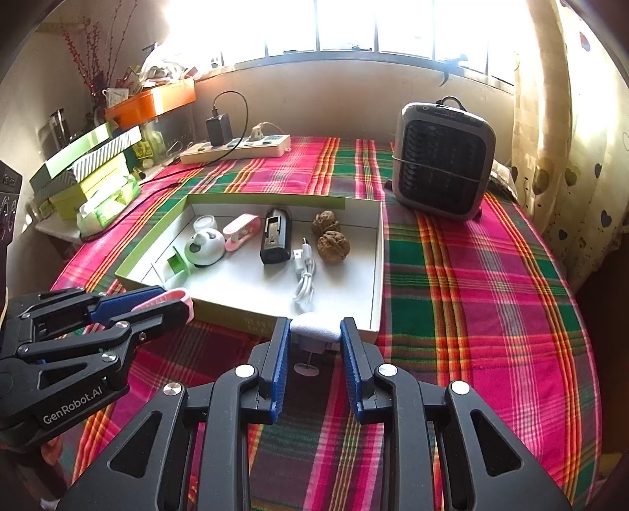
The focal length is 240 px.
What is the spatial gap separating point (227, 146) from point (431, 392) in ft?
1.692

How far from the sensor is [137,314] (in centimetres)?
10.4

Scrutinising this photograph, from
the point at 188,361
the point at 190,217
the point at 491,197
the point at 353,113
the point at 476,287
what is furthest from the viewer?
the point at 353,113

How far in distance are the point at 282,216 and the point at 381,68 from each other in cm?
47.4

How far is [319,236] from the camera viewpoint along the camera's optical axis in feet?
0.760

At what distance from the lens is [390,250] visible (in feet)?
0.766

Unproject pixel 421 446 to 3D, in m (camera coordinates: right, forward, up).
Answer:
(0.028, 0.044, -0.046)

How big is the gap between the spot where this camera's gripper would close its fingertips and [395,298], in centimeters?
9.3

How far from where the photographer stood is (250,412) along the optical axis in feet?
0.215

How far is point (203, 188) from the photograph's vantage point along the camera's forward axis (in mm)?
360

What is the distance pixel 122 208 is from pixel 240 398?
447 millimetres

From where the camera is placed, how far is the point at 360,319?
0.587 ft

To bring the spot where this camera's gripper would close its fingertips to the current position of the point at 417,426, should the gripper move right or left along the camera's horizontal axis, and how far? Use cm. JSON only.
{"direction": "right", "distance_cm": 2.8}

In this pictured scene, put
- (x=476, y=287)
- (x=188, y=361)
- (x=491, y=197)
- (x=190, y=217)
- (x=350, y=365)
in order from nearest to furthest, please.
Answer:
1. (x=350, y=365)
2. (x=188, y=361)
3. (x=476, y=287)
4. (x=190, y=217)
5. (x=491, y=197)

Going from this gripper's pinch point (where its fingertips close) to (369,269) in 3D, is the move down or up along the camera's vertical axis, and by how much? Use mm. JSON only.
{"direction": "up", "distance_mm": 31}

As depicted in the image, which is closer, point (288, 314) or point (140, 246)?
point (288, 314)

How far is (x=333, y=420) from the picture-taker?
0.130 meters

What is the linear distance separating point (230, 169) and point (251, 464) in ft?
1.422

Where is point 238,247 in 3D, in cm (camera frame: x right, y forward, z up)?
(-7.7, 24.5, 1.7)

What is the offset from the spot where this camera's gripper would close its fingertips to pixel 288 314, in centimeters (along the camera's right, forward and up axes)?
(-2.0, 5.7, -0.3)

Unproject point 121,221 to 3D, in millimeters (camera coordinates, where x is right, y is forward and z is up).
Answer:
(-333, 322, 75)

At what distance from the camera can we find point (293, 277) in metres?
0.213

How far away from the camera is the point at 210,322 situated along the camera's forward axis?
0.582ft

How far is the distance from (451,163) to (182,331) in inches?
12.20

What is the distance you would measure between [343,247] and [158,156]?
601mm

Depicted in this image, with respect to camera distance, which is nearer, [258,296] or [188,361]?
[188,361]
